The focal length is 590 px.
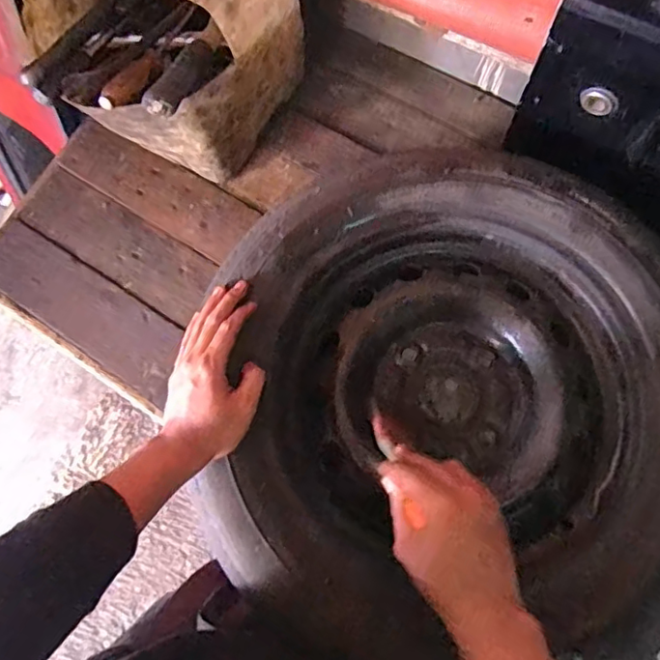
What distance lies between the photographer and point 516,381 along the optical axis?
62.8 centimetres

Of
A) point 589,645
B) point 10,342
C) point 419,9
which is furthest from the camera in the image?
point 10,342

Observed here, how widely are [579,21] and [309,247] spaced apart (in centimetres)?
32.6

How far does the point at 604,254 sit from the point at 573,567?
0.29 metres

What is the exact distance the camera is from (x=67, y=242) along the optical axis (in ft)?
2.71

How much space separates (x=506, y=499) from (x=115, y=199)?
0.64m

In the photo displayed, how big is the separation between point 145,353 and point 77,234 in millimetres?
213

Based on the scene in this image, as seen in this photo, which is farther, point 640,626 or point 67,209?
point 67,209

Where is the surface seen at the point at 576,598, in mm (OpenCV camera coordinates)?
(209, 224, 531)

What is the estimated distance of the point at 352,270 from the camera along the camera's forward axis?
2.169 ft

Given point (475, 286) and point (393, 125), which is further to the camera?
point (393, 125)

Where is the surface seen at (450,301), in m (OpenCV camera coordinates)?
(0.133, -0.034, 0.654)

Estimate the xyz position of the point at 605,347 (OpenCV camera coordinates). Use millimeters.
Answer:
(282, 15, 614)

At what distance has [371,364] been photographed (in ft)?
2.10

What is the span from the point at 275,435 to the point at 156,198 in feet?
1.35

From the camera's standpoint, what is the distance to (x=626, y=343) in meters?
0.58

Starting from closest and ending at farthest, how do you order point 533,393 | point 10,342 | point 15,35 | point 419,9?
point 533,393 → point 419,9 → point 15,35 → point 10,342

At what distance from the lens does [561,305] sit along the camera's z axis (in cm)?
63.0

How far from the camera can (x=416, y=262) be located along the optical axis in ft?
2.14

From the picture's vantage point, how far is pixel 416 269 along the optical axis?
0.65 meters

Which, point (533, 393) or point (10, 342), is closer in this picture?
point (533, 393)

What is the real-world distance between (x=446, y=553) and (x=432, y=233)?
13.06 inches

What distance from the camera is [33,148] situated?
1195 mm
